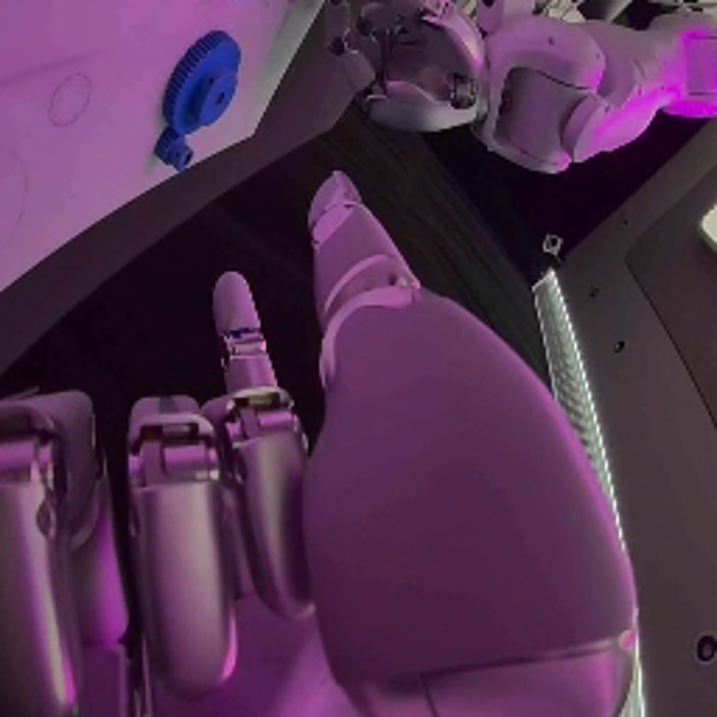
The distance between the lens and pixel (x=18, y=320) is 7.5 in.
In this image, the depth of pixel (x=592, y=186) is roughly 88.0 in.
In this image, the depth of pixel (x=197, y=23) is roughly 6.7 in.
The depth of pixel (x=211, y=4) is 6.5 in.
